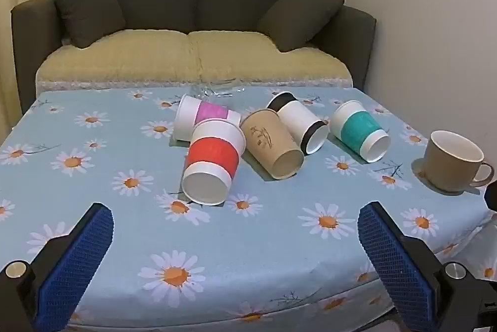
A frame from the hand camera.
<question>quick one: does the teal-banded cup at 353,125 move right or left to get to the brown cup at 270,143?</question>
<answer>left</answer>
<question>Compared with 4.1 centimetres, is the brown cup at 270,143 wider? (yes/no)</question>
<answer>yes</answer>
